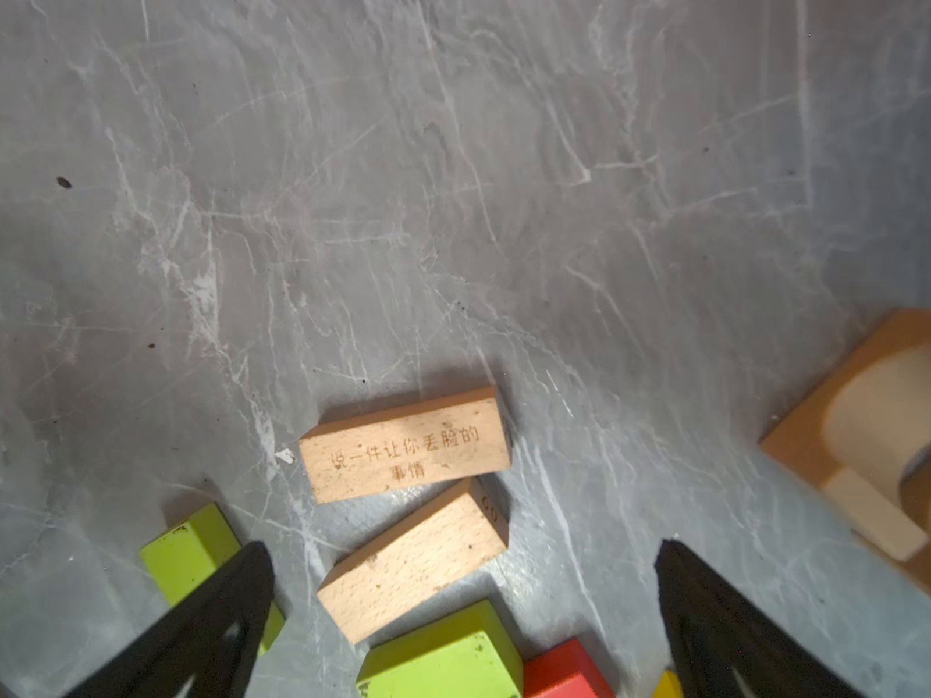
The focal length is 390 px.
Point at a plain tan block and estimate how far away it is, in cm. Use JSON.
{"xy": [450, 536], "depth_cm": 14.3}
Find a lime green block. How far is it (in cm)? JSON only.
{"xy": [458, 658], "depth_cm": 14.8}
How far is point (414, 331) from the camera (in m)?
0.15
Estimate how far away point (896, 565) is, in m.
0.12
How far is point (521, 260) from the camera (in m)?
0.14
